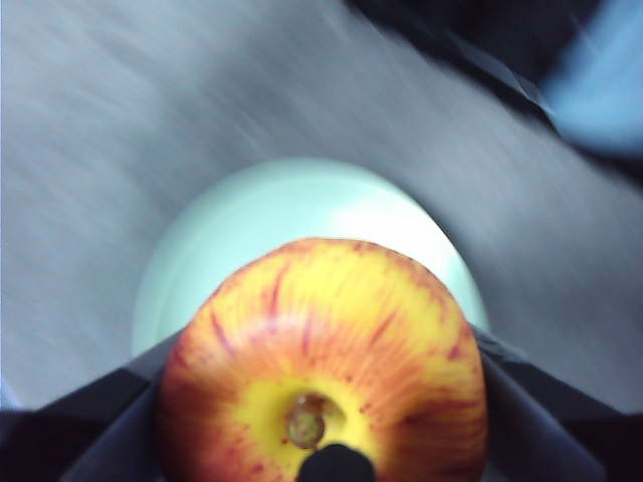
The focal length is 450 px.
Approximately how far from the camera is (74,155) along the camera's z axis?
0.350 metres

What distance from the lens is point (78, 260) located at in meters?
0.325

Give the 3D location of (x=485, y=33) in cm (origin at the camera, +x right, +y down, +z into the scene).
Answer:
(10.2, -13.5, 29.7)

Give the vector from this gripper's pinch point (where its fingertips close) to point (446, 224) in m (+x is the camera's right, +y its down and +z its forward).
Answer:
(0.074, -0.036, 0.153)

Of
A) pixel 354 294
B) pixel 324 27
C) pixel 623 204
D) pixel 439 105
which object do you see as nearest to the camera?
pixel 354 294

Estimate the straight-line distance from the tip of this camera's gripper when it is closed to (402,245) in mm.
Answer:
148

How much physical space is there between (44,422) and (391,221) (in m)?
0.229

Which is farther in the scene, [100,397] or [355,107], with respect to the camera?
[355,107]

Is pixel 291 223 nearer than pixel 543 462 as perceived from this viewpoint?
No

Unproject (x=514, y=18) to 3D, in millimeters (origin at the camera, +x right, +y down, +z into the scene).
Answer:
(123, -147, 302)

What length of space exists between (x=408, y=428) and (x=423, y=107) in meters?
0.265

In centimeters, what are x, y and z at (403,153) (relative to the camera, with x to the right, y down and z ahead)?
(5.0, -5.8, 30.5)

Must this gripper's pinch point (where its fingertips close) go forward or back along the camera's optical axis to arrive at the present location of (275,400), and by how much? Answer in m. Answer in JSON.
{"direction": "back", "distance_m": 0.049}

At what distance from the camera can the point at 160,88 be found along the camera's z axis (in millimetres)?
353

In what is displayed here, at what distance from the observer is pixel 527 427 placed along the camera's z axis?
0.095 metres

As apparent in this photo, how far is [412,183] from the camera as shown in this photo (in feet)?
0.978

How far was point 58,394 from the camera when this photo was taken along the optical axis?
30.3 centimetres

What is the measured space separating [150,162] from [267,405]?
11.54 inches

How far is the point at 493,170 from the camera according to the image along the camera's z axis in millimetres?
291

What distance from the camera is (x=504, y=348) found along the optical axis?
0.362 feet

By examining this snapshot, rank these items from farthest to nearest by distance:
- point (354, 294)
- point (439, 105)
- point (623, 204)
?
1. point (439, 105)
2. point (623, 204)
3. point (354, 294)

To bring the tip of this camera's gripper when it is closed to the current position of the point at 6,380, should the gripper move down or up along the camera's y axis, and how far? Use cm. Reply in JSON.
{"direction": "down", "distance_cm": 7.1}

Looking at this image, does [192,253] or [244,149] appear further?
[244,149]

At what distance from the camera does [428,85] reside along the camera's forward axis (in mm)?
314

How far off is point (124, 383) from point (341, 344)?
4.5 centimetres

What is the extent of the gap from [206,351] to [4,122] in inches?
15.31

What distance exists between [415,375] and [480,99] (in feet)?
0.873
